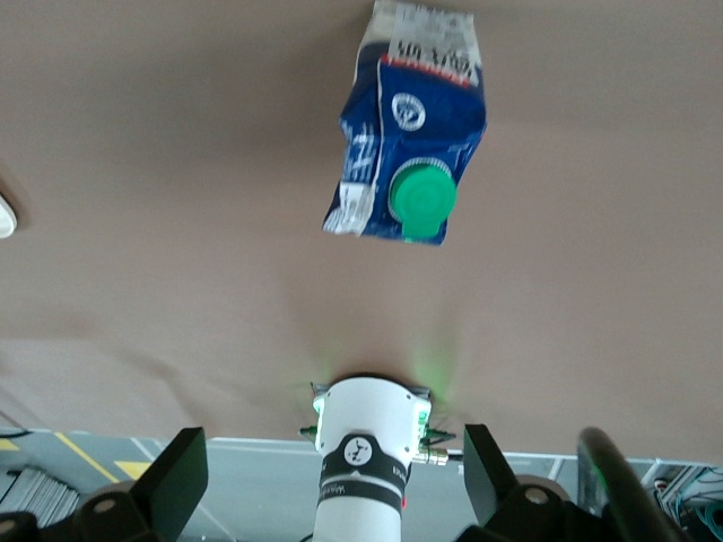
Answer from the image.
Operator: Say which is more distant from the camera: the surface at x=273, y=248 or the surface at x=384, y=61. Tell me briefly.
Robot: the surface at x=273, y=248
